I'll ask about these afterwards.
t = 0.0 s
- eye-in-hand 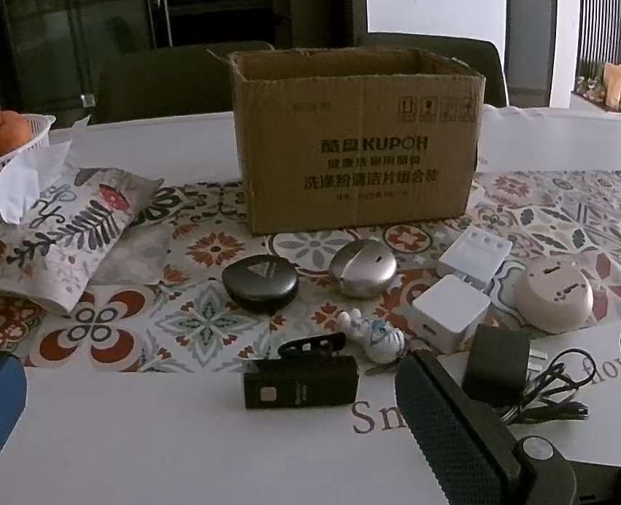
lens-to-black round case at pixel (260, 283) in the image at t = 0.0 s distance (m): 0.336
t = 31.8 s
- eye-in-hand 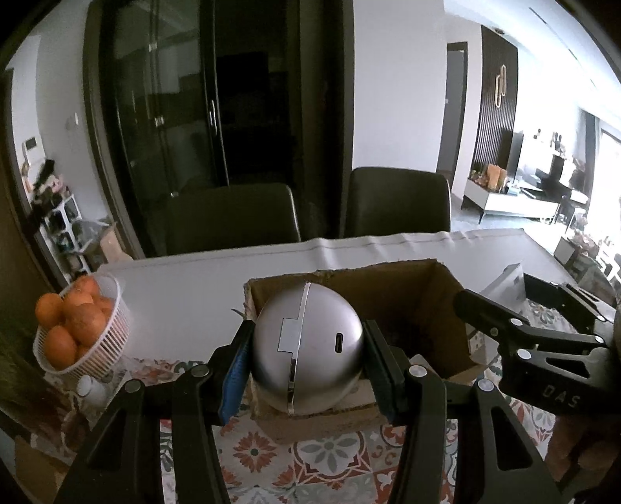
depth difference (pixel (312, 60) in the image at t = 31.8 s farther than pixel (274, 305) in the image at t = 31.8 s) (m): 1.003
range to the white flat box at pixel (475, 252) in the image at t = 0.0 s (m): 0.386
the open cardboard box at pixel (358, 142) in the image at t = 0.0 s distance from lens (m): 0.384
